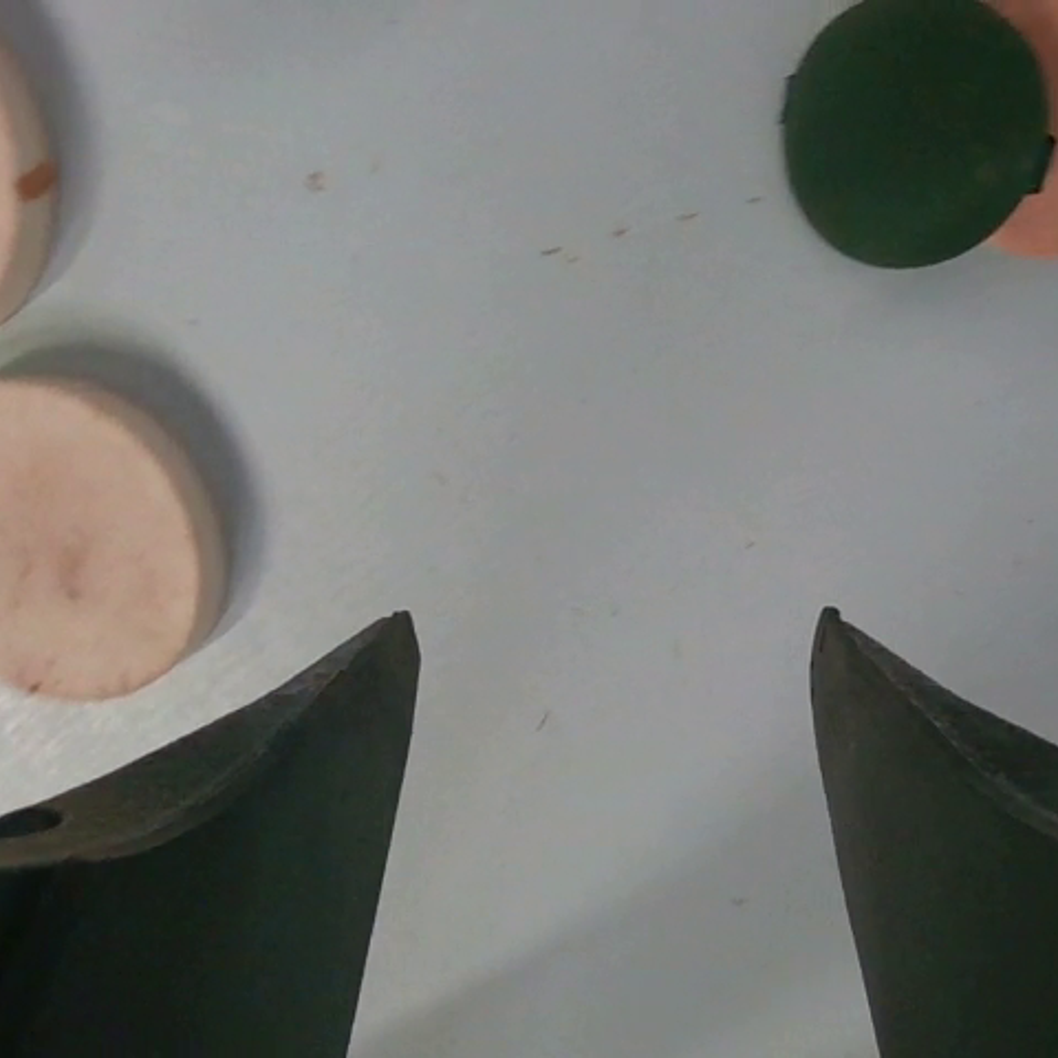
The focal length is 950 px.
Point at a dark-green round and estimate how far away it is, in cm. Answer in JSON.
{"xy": [913, 115], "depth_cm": 18.0}
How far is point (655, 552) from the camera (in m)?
0.235
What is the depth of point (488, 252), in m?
0.218
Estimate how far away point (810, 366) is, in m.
0.217
